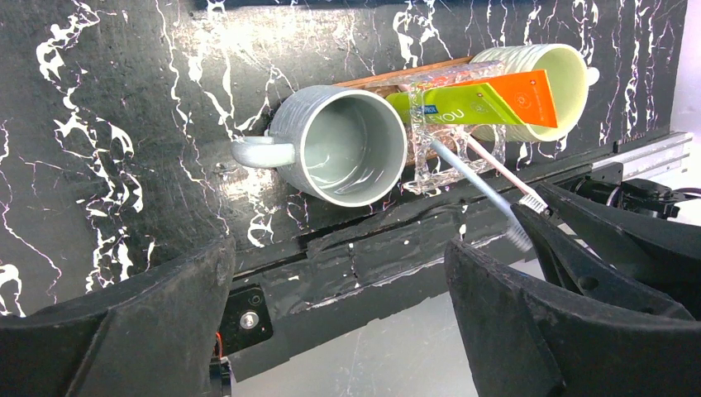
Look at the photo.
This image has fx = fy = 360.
| the grey mug near (331, 145) offset left or right | left: 10 mm |
| fingertips → the handle near (259, 153) | 132 mm |
